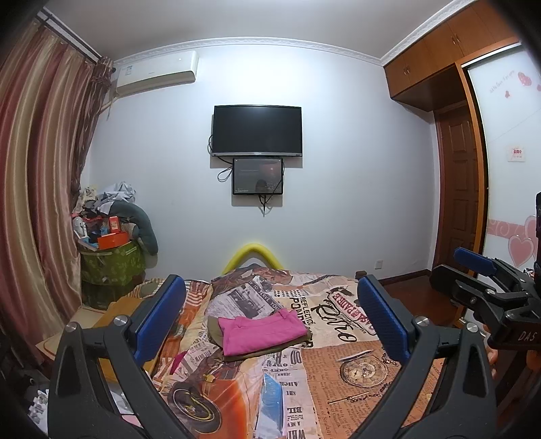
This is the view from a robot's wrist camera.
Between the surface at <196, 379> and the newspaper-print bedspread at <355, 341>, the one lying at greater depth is the newspaper-print bedspread at <355, 341>.
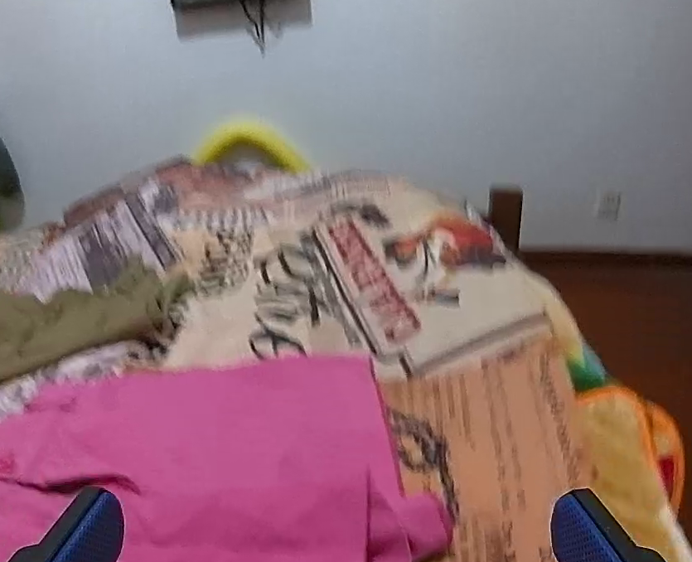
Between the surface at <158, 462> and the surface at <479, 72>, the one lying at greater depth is the surface at <479, 72>.
